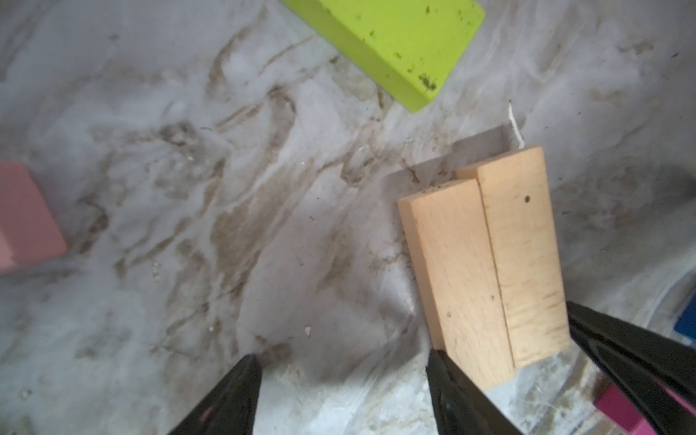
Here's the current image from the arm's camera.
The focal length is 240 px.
Operator: Depth reading at the green block located at column 388, row 40?
A) 0.07m
B) 0.04m
C) 0.13m
Robot: A)
Operator: What distance separates the green block located at column 388, row 40 from the spot at pixel column 401, row 353?
A) 0.07m
B) 0.05m
C) 0.11m
Robot: C)
Operator: Checking: how far is the spot at pixel column 401, row 353 from my camera right now?
A) 0.16m
B) 0.24m
C) 0.10m
D) 0.36m
Robot: C)
Operator: Camera distance of the spot at pixel column 443, row 118?
A) 0.17m
B) 0.09m
Robot: B)
Operator: What's the depth of the spot at pixel column 483, row 204 in this frame?
A) 0.05m
B) 0.13m
C) 0.08m
Robot: C)
Operator: Depth of the spot at pixel column 124, row 313 from the viewer?
A) 0.09m
B) 0.15m
Robot: A)
Operator: Where along the depth axis is the spot at pixel column 318, row 349, counting from the camera?
A) 0.07m
B) 0.05m
C) 0.10m
Robot: C)
Operator: In this picture, how far from the camera is the spot at pixel column 339, row 301?
A) 0.02m
B) 0.01m
C) 0.10m
D) 0.05m
Robot: C)
